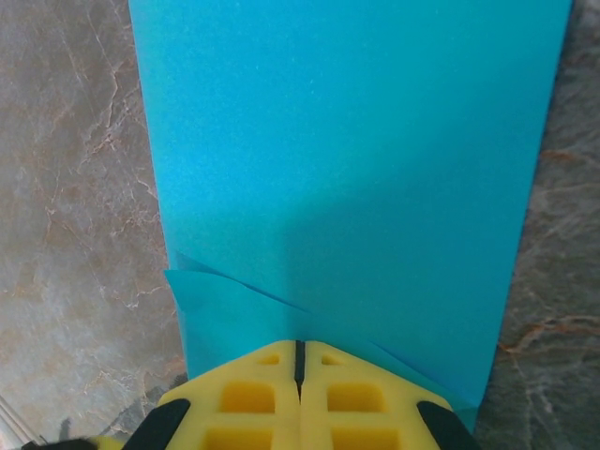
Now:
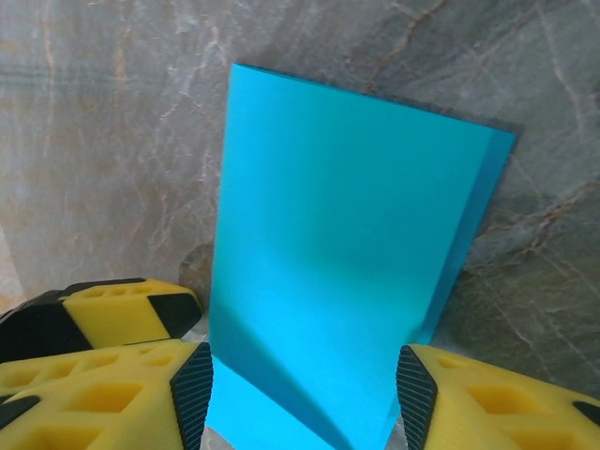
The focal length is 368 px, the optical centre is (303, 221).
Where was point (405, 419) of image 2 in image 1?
on the gripper
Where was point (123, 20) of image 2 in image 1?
out of view
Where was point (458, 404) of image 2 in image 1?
on the gripper
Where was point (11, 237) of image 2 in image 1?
out of view
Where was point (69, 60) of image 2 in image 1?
out of view
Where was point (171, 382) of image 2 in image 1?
on the gripper
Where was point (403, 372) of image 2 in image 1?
on the gripper
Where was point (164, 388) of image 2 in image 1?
on the gripper
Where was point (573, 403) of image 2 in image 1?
on the gripper
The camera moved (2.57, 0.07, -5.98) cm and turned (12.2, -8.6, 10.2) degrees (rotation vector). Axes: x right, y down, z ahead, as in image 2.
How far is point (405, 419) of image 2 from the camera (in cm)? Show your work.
In image 1: it moves with the camera, so can't triangulate
Estimated depth ≈ 8.7 cm
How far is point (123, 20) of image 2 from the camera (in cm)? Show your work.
In image 1: out of view, so can't triangulate
Estimated depth ≈ 17.6 cm
